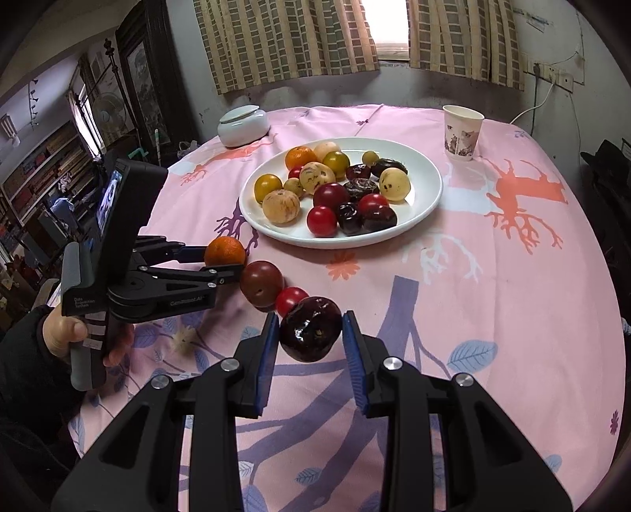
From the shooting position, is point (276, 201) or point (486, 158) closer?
point (276, 201)

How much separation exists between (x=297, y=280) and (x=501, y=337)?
0.19m

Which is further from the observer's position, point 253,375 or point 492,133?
point 492,133

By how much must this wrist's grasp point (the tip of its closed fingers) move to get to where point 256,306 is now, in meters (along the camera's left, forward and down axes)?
(0.049, 0.075, 0.006)

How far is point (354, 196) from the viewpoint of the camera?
0.27m

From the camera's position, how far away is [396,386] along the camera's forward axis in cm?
6.6

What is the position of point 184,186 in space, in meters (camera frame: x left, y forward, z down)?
(0.270, 0.449, -0.150)

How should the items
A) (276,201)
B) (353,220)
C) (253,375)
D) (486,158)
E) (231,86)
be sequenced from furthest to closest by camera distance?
(231,86) → (486,158) → (276,201) → (353,220) → (253,375)

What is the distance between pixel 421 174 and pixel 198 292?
0.953 ft

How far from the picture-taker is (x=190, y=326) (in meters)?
0.21

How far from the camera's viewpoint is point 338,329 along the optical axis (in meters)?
0.12

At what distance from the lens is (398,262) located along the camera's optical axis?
21.9 cm

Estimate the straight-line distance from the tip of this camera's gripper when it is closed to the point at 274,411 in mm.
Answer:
84

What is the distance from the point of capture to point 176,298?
0.487 ft

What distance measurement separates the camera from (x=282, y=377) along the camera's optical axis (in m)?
0.17

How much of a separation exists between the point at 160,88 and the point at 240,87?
2.171 feet

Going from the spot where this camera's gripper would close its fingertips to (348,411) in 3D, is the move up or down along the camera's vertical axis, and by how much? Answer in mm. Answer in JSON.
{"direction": "down", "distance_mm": 70}

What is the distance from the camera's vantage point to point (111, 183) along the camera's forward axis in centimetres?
12.5

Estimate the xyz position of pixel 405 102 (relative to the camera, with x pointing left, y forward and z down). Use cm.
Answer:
(-41.9, 87.0, -69.7)

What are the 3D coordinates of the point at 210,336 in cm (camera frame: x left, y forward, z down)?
(9.4, 20.2, 7.4)

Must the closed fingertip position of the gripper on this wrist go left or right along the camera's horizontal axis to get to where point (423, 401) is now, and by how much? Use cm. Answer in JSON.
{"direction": "right", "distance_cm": 3.1}

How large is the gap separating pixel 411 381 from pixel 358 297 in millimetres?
139

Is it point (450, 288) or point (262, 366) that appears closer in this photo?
point (262, 366)

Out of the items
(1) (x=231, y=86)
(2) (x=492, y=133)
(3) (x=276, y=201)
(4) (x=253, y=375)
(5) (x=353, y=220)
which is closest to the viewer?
(4) (x=253, y=375)

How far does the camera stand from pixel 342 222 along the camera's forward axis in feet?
0.77

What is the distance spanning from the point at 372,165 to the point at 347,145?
0.316 feet
